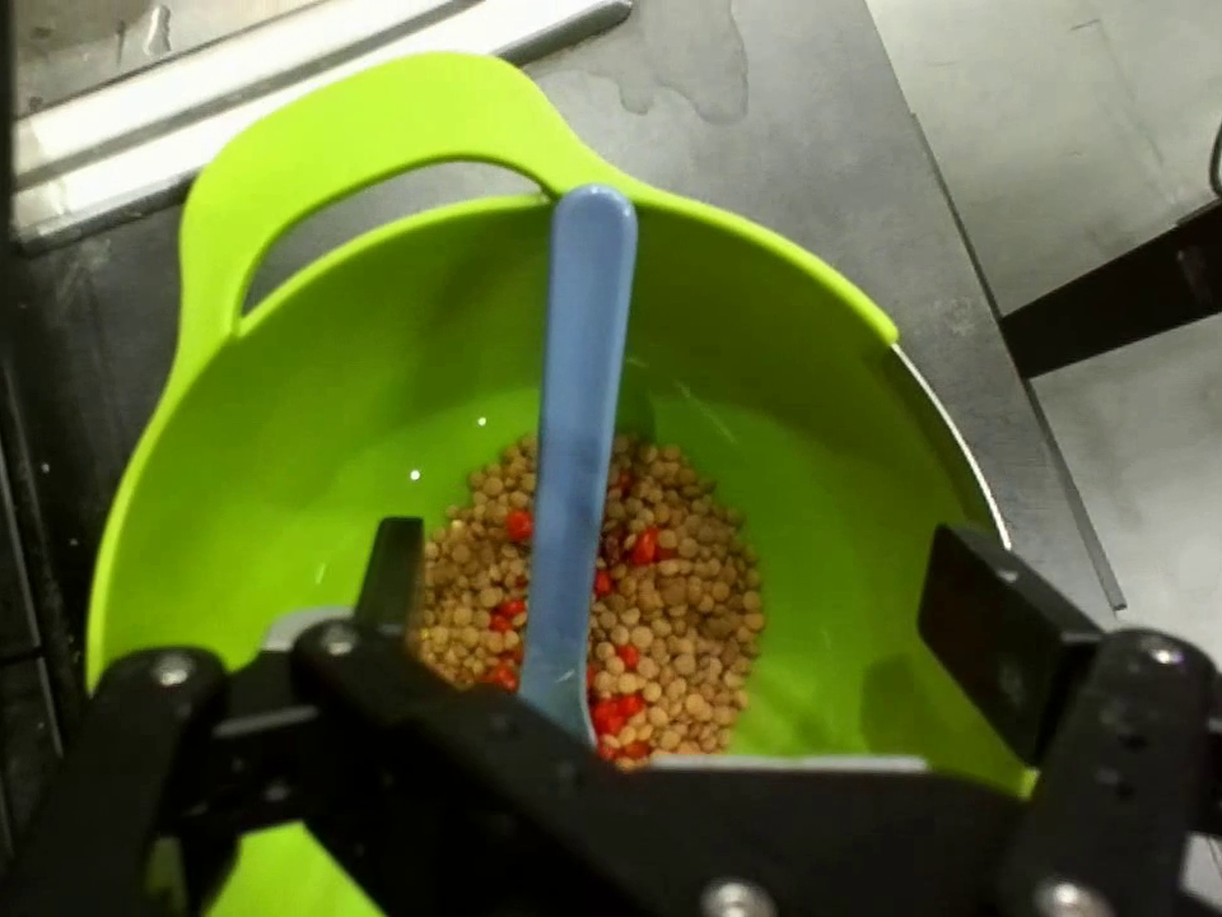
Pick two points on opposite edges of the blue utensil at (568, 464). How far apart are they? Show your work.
Actual span ≈ 1.6 cm
Edges: (539, 462), (609, 467)
Apparent span = √((609 - 539)² + (467 - 462)²) = 70 px
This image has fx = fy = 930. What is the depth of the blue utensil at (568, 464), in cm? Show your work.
Distance from the camera = focal length × actual span / apparent span = 930 × 1.6 / 70 = 21.3 cm
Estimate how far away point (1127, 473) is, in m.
1.121
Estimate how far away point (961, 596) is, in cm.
14.9
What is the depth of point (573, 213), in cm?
18.8
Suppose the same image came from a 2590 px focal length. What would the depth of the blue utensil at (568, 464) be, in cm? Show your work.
Distance from the camera = focal length × actual span / apparent span = 2590 × 1.6 / 70 = 59.2 cm
